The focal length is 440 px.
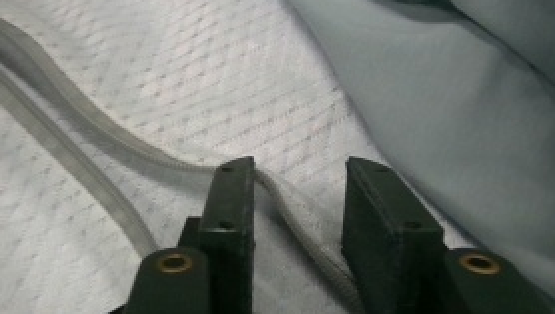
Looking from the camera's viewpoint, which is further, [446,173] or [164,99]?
[164,99]

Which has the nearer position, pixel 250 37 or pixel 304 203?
pixel 304 203

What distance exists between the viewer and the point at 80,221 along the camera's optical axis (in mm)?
109

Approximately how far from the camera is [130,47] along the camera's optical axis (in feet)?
0.470

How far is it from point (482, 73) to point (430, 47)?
0.57 inches

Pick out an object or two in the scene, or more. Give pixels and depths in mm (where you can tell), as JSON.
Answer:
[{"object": "white mesh bag", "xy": [118, 47]}, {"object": "crumpled pale blue-grey garment", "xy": [518, 97], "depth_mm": 102}]

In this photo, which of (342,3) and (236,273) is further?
(342,3)

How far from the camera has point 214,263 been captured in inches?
2.80

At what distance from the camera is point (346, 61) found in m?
0.119

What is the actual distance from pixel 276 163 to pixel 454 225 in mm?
42

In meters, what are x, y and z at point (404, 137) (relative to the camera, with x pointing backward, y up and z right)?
(-0.101, 0.005, 0.029)

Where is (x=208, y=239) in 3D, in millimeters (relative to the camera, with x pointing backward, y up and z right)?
(-71, -13, -11)

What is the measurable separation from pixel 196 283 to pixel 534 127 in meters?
0.083

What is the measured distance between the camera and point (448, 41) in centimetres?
11.2

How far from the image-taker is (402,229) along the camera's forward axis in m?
0.071

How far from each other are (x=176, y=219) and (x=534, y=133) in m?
0.082

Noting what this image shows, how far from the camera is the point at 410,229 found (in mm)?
71

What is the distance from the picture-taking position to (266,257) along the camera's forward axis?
0.303ft
